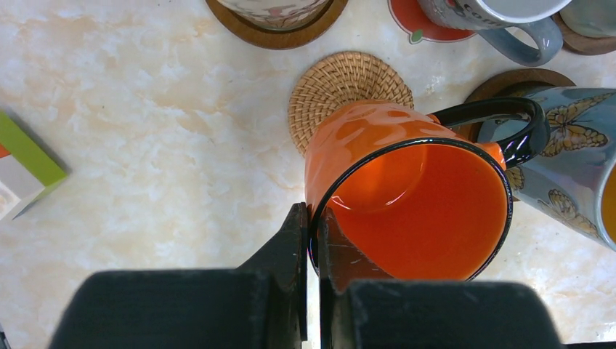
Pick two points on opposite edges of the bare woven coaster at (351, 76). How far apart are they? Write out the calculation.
Physical size ≈ 8.9 cm
Opposite edges: (288, 117), (394, 71)
Size in the image = √((394 − 288)² + (117 − 71)²) = 116 px
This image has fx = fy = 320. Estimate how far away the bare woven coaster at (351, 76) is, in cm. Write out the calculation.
Distance = focal length × physical size / size in the image = 320 × 8.9 / 116 = 24.6 cm
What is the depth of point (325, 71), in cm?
23.6
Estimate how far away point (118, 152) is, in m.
0.254
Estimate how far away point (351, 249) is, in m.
0.093
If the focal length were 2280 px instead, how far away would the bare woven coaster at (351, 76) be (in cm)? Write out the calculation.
Distance = focal length × physical size / size in the image = 2280 × 8.9 / 116 = 174.9 cm
